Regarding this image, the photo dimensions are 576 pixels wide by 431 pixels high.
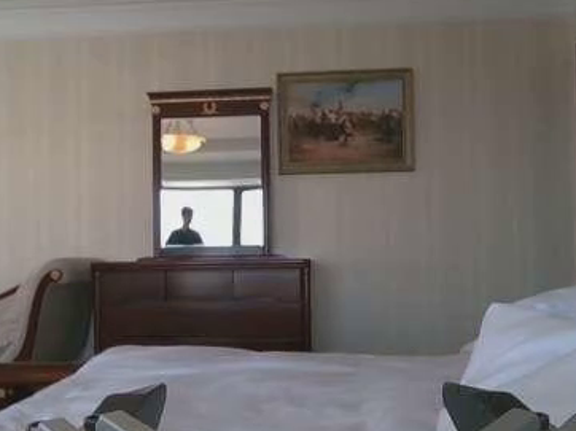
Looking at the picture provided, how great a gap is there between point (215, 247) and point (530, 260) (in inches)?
71.47

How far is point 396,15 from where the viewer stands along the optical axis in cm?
375.1

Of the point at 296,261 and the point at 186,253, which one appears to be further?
the point at 186,253

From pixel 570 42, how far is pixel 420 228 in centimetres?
136.7

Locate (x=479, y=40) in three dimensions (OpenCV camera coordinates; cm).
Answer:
(110.6, -100.9, 371.8)

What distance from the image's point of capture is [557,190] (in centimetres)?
363.2

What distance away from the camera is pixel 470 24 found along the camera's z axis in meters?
3.728

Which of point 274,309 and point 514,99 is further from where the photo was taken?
point 514,99

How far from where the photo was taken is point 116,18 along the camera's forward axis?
12.536 ft

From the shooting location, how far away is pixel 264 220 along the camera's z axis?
3.657m

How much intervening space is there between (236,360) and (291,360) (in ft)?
0.445

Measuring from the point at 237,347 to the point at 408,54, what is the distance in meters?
1.954

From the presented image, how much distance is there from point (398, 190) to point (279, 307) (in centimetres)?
104.6

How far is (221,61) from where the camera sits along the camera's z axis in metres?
3.778

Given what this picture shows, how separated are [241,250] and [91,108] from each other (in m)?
1.253

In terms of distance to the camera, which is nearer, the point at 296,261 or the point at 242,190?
the point at 296,261

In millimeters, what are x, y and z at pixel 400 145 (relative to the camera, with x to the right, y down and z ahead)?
(647, -402, 3692)

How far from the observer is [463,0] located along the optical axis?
373.8 centimetres

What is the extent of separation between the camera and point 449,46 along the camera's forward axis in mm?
3724

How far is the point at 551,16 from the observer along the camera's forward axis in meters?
3.706

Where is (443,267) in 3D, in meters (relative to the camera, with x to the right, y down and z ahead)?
(0.892, 0.307, 3.634)
